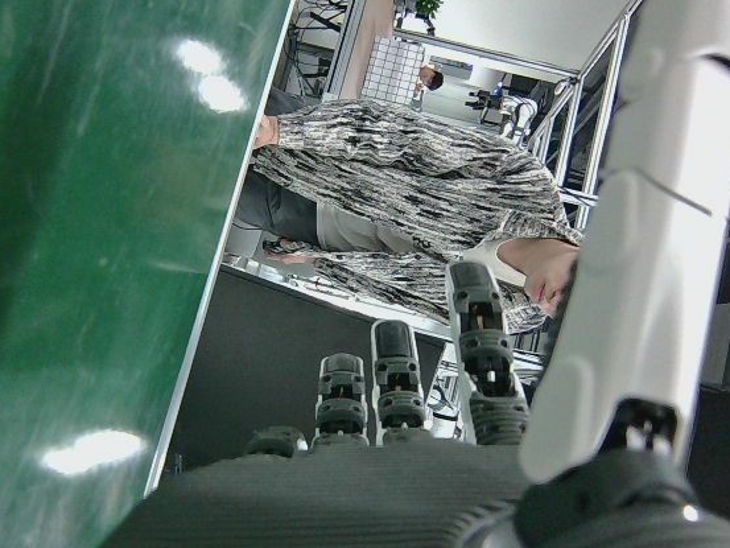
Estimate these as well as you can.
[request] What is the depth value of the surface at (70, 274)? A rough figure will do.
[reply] It's 14 centimetres away.
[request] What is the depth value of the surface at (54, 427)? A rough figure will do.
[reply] It's 16 centimetres away.
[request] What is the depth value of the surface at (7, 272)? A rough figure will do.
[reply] It's 12 centimetres away.
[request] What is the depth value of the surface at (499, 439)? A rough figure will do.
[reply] It's 17 centimetres away.
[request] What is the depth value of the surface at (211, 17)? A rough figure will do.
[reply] It's 19 centimetres away.
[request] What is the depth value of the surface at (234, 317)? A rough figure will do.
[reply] It's 53 centimetres away.
